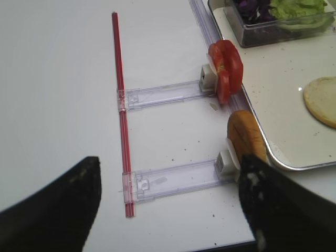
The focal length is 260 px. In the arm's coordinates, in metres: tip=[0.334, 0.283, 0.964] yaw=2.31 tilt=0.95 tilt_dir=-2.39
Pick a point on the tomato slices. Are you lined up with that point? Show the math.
Tomato slices: at (226, 76)
Spot straight below the gripper: (171, 238)
Gap right in the image ≈ 0.078 m
Gap up in the image ≈ 0.189 m
Image right, in the arm's axes = (cos(yaw), sin(yaw)) = (cos(2.31), sin(2.31)) = (-0.674, 0.739)
Image up, in the arm's axes = (-sin(yaw), cos(yaw)) = (-0.739, -0.674)
Move = gap right · image right + gap up · image up = 0.078 · (-0.674, 0.739) + 0.189 · (-0.739, -0.674) = (-0.192, -0.070) m
Goal = tip + move = (0.334, 0.283) + (-0.192, -0.070) = (0.142, 0.213) m
Length of the move = √((-0.192)² + (-0.070)²) = 0.204 m
Lined up (within 0.02 m)? 0.204 ≥ 0.02, so no
